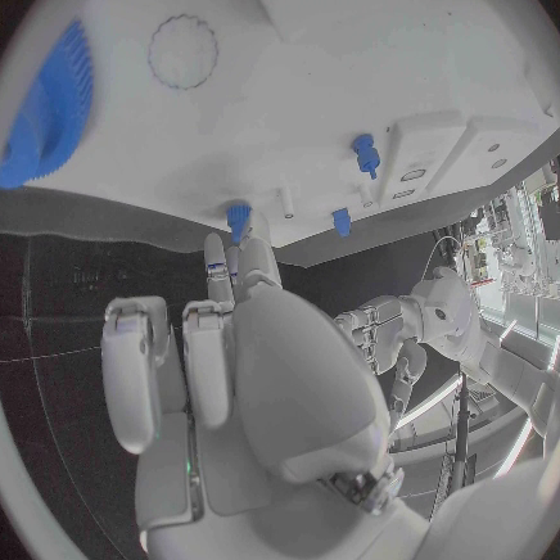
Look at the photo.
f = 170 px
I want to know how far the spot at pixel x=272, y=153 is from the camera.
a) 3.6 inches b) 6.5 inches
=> a
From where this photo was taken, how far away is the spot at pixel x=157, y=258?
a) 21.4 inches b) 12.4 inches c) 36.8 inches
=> a
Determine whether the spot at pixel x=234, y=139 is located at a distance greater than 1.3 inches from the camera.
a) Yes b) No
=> a
